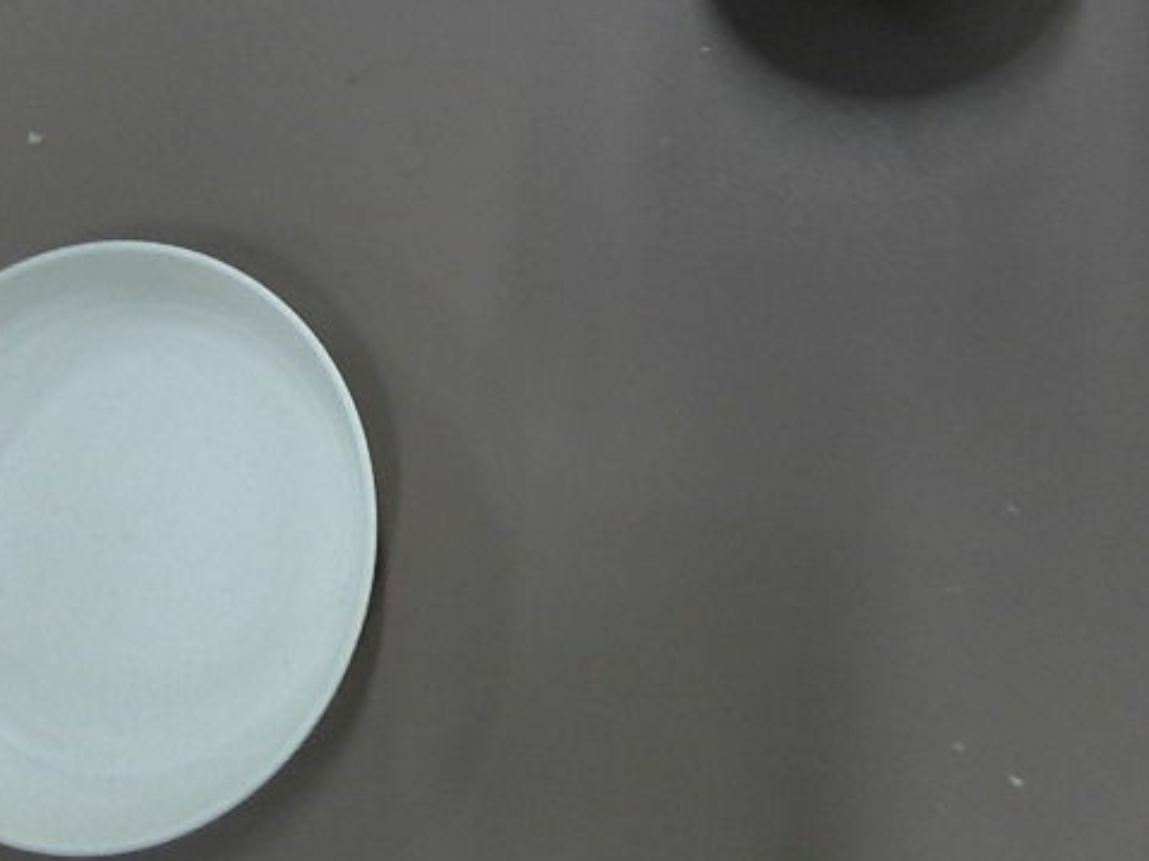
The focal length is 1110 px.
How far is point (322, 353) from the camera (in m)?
0.369
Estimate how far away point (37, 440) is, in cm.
40.0
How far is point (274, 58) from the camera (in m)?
0.419
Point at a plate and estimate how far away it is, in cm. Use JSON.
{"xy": [125, 480], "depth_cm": 39.5}
